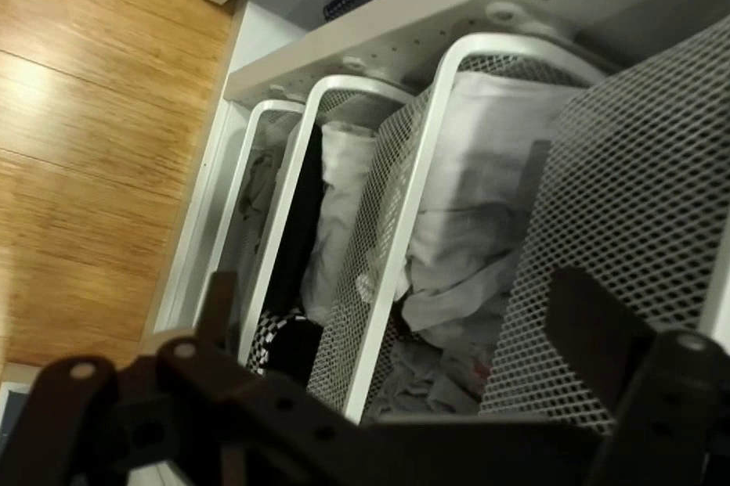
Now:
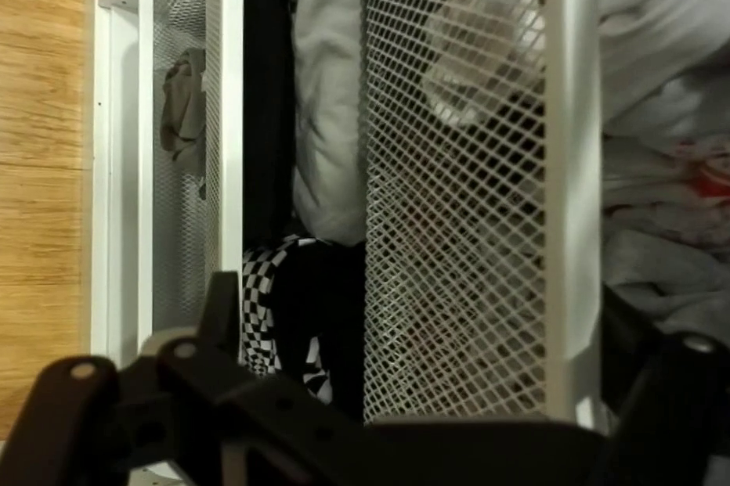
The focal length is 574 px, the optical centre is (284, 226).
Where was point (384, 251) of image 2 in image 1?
[330, 339]
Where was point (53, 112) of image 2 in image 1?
[172, 156]
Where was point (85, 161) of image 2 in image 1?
[184, 196]
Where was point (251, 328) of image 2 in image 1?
[255, 358]
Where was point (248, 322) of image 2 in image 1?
[254, 355]
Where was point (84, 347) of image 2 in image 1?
[147, 327]
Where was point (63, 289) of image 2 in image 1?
[145, 281]
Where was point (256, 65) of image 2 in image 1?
[296, 215]
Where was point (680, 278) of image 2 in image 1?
[457, 406]
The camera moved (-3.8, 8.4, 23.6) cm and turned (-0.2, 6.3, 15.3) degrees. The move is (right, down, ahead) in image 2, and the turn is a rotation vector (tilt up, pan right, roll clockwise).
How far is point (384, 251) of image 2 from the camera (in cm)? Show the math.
Same point in image 1: (330, 339)
Lens distortion: small
Without the rotation = (330, 339) rotated by (0.2, -6.3, -15.3) degrees = (295, 329)
Parallax in x = 295 − 384 = -89 px
Pixels from centre = 295 − 284 = 11 px
Depth = (focal length × move right − pixels from centre × move ahead) ÷ parallax = (574 × (-3.8) − 11 × 23.6) ÷ (-89) = (-2181.2 − 259.6) ÷ (-89) = -2440.8 ÷ (-89) = 27.4 cm
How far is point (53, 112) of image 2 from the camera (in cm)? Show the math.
Same point in image 1: (172, 156)
Lens distortion: small
Without the rotation = (172, 156) rotated by (0.2, -6.3, -15.3) degrees = (90, 193)
Parallax in y = 193 − 112 = 81 px
Pixels from centre = 193 − 226 = -33 px
Depth = (focal length × move down − pixels from centre × move ahead) ÷ parallax = (574 × 8.4 − (-33) × 23.6) ÷ 81 = (4821.6 − (-778.8)) ÷ 81 = 5600.4 ÷ 81 = 69.1 cm
